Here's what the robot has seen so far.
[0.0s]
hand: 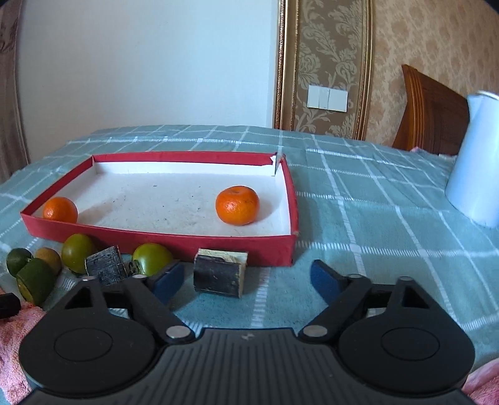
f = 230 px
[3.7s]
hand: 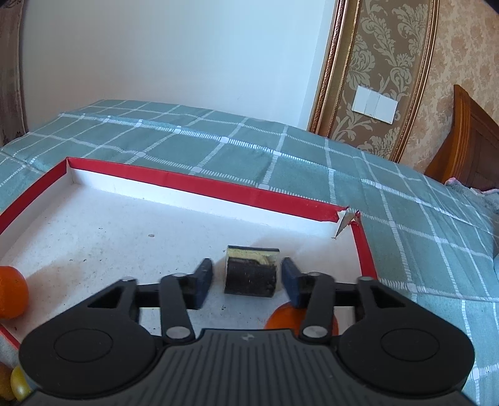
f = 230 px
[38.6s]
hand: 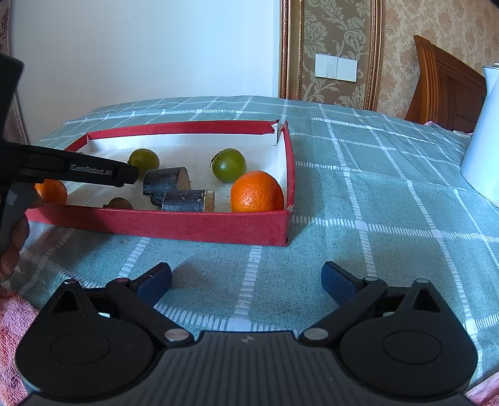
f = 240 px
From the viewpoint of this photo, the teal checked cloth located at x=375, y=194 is 0.24 m away.
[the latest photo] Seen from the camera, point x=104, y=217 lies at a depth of 0.16 m.
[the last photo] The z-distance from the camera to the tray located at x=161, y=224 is 0.17 m.
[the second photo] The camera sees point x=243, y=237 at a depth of 0.20 m.
